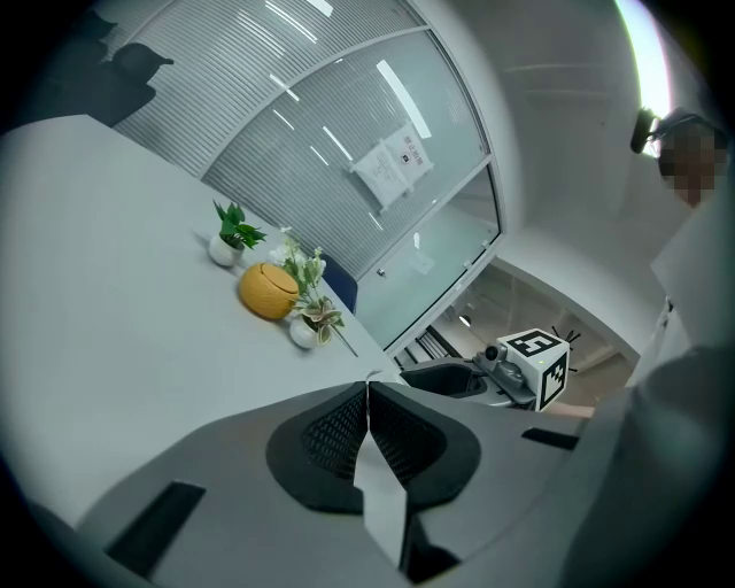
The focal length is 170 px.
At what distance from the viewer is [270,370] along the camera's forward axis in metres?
0.19

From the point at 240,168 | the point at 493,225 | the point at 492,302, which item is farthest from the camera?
the point at 492,302

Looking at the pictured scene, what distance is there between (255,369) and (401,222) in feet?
3.91

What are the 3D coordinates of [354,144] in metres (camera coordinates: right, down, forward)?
(-0.064, -0.816, 0.751)

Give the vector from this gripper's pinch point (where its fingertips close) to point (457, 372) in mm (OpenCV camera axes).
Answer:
(109, 44, 88)

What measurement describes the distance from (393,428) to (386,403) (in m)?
0.01

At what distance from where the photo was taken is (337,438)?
0.222 ft

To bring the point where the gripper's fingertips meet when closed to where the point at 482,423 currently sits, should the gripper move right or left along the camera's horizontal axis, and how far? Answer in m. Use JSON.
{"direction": "right", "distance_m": 0.035}

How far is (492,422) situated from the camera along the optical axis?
0.157 ft

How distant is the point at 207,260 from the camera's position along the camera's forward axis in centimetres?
22.9

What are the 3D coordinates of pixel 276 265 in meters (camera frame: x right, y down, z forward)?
(-0.177, -0.061, 0.318)

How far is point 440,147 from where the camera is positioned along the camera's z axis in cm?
90.7

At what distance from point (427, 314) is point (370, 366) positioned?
1.54 m

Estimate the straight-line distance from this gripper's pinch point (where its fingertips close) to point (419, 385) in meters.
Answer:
0.12

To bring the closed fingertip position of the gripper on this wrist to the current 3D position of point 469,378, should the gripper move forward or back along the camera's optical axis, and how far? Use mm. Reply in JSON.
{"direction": "forward", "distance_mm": 81}

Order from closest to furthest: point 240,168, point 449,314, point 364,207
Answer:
point 240,168 → point 364,207 → point 449,314

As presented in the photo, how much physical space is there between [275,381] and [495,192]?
212.8cm

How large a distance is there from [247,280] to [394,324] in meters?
1.80

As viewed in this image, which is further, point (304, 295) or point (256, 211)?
point (256, 211)

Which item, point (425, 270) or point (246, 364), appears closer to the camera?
point (246, 364)

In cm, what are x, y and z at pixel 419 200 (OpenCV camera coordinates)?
(36.9, -66.9, 108.6)

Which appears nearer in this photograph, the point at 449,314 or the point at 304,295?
the point at 304,295

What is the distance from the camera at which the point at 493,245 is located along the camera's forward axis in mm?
1706

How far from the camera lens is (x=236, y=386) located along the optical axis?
0.14 meters

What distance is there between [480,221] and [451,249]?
0.54 meters

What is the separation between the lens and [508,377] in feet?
0.50

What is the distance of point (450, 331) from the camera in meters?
4.11
